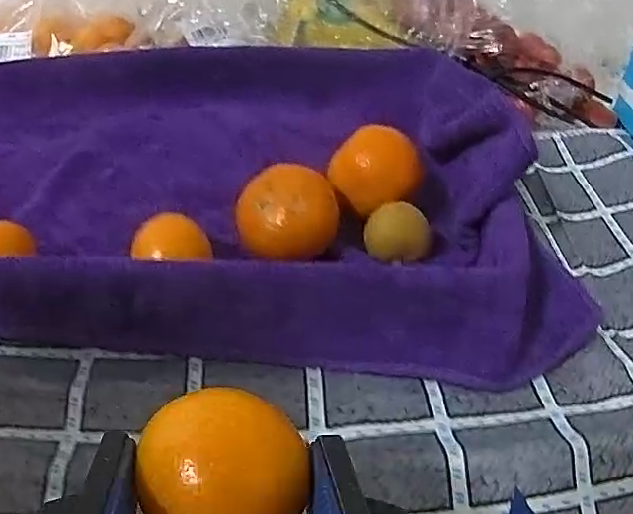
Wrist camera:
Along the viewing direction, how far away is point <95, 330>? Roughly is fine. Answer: 21 cm
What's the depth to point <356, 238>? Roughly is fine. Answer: 26 cm
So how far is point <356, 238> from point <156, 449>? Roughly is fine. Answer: 17 cm
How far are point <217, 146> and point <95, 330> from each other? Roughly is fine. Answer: 15 cm
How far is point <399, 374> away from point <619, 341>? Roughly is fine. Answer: 10 cm
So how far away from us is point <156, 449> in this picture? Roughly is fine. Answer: 10 cm
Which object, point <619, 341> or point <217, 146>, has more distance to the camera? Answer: point <217, 146>
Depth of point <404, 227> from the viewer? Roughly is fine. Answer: 25 cm
